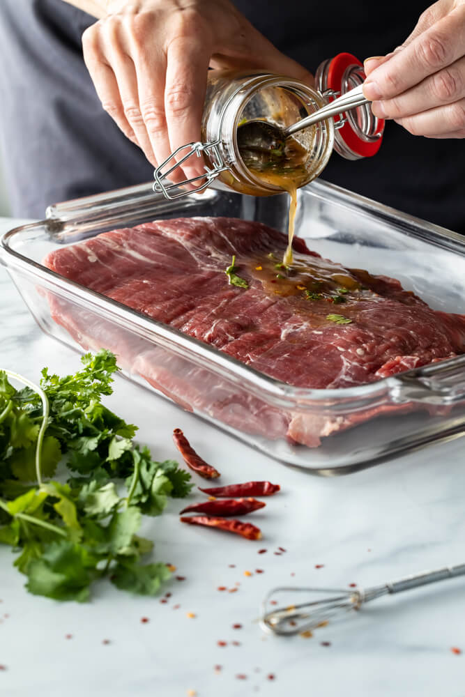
The distance between the lens and the dried red chili pepper at (225, 507) is 70.9 centimeters.
The range offset of point (339, 30) beyond the metal wire clamp at (205, 178) is 15.4 centimeters.
Relative to the camera, point (189, 307) sits at a depth of 86.4 centimeters.
The depth of point (189, 580) is 67.0 centimeters.
A straight line from the dried red chili pepper at (225, 507) to the metal wire clamp at (205, 178) would be 28.1 centimeters long.
As far as I can tell, point (458, 270) is 94.0 centimeters from the camera.
The estimated distance from point (189, 307) to point (189, 580) is 25.0 centimeters.
